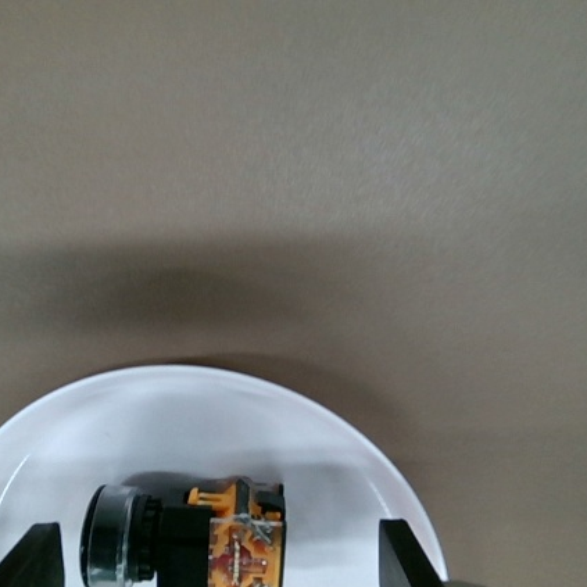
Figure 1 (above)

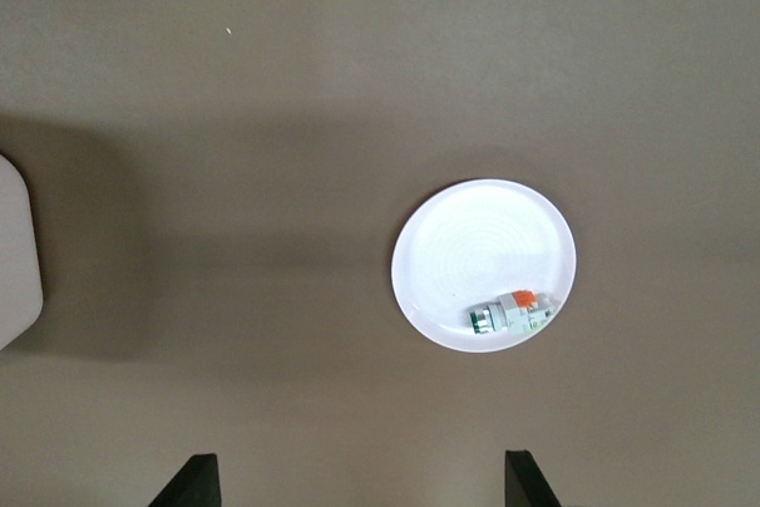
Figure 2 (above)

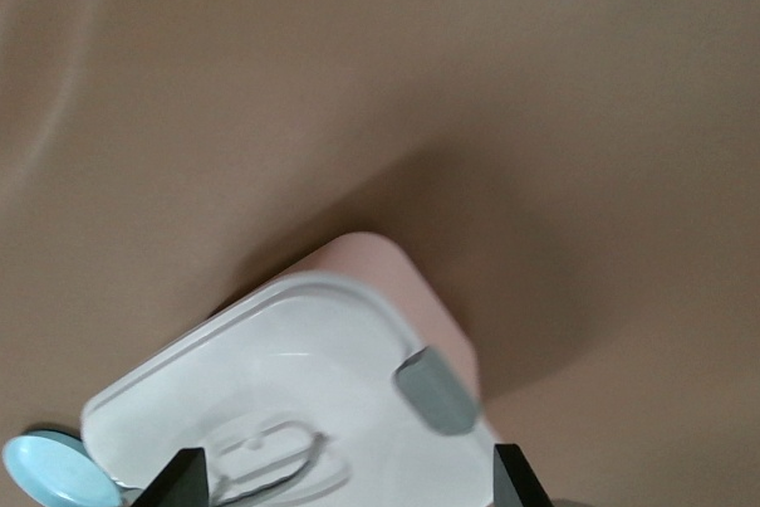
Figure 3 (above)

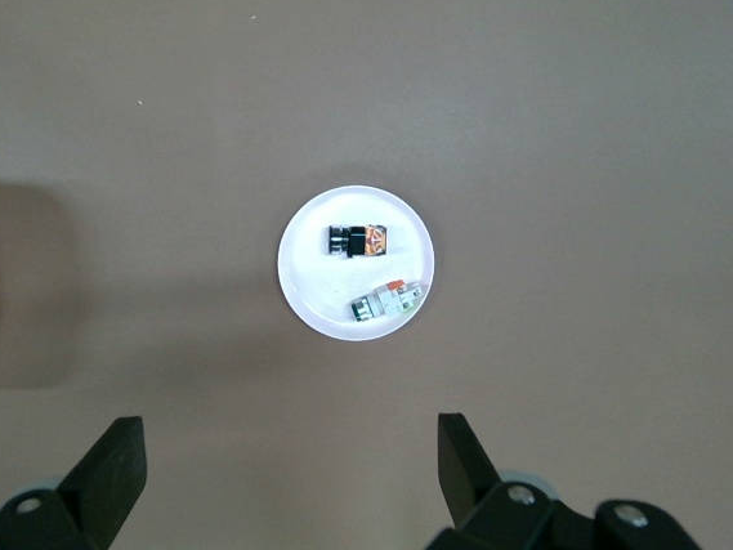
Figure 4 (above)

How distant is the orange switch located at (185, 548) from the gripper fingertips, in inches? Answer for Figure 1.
It's 0.9 inches.
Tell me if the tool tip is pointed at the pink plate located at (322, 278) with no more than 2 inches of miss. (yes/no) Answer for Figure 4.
Yes
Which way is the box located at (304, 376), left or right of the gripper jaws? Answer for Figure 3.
Left, as far as I can tell.
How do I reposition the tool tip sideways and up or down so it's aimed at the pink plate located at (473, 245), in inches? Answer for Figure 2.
That's 3.7 inches right and 2.4 inches up.
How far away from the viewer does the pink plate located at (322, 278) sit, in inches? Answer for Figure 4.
The camera is 23.9 inches from the pink plate located at (322, 278).
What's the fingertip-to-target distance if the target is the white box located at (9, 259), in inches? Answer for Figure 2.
Close to 17.7 inches.
